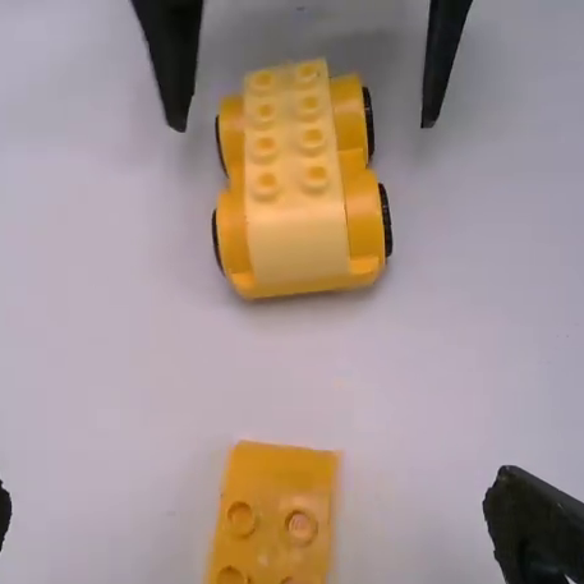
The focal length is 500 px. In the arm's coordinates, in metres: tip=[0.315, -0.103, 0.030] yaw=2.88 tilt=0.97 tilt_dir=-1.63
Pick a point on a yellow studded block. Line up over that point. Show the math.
Yellow studded block: pixel (270, 562)
Where the gripper would land: (293, 515)
Gap right in the image: about -0.006 m
Gap up in the image: about -0.011 m
Image right, in the arm's axes = (cos(yaw), sin(yaw)) = (cos(2.88), sin(2.88)) = (-0.966, 0.259)
Image up, in the arm's axes = (-sin(yaw), cos(yaw)) = (-0.259, -0.966)
Move = gap right * image right + gap up * image up = -0.006 * (-0.966, 0.259) + (-0.011) * (-0.259, -0.966) = (0.009, 0.009) m
Goal = tip + move = (0.315, -0.103) + (0.009, 0.009) = (0.324, -0.094) m
Length of the move = sqrt(0.009^2 + 0.009^2) = 0.013 m
Lined up before the move (within 0.02 m)? 0.013 < 0.02, so yes
